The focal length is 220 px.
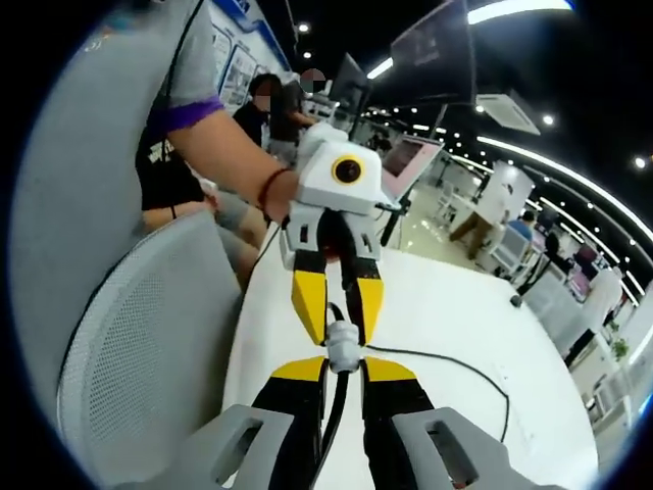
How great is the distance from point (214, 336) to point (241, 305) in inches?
4.04

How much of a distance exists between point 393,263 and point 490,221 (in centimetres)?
336.3

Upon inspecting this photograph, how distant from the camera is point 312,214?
0.194 m

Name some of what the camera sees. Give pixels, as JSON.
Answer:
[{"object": "cable", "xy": [334, 407]}]

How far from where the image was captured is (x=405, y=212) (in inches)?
30.90

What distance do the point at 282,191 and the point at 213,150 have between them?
133 millimetres

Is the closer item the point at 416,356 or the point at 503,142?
the point at 416,356

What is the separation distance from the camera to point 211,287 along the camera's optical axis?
0.289 m

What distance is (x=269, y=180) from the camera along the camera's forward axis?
25.9 centimetres

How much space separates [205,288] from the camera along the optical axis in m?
0.273

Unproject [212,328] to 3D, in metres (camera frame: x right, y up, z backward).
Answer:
(-0.185, -0.108, -0.271)

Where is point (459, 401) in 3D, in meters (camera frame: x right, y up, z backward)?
(0.236, -0.282, -0.296)

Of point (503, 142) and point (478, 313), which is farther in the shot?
point (503, 142)

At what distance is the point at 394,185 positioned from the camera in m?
0.665

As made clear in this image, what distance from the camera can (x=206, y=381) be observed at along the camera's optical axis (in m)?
0.215

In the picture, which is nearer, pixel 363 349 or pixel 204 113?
pixel 204 113

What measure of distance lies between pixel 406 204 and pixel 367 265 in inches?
26.09

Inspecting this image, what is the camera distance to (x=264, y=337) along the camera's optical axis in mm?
314
